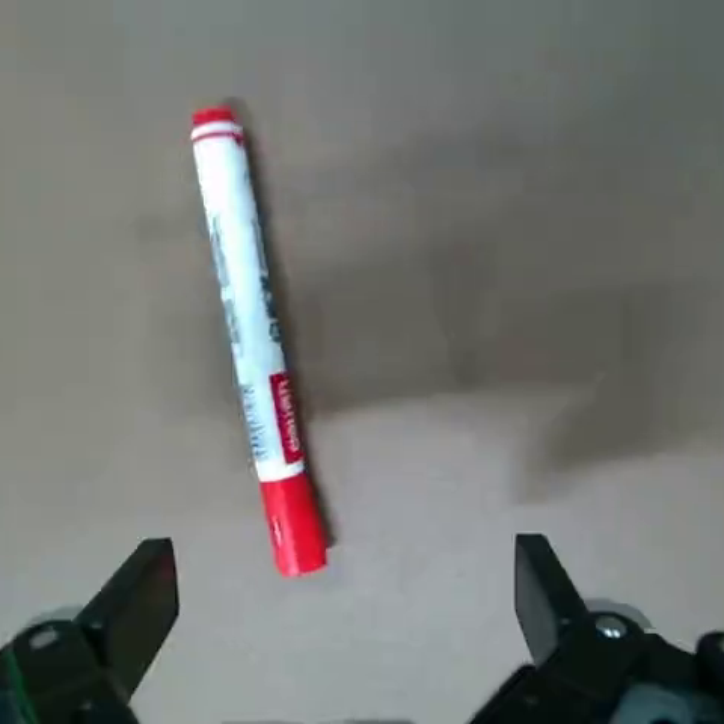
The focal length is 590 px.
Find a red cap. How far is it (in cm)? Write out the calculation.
Location: (293, 516)
Endpoints: (286, 479), (304, 572)
Span in the image = sqrt((304 - 286)^2 + (572 - 479)^2) = 95 px
Physical span: about 2.9 cm
Depth = focal length * physical span / span in the image = 590 * 2.9 / 95 = 18.0 cm
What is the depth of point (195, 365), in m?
0.193
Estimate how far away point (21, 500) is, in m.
0.211
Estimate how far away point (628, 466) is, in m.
0.169
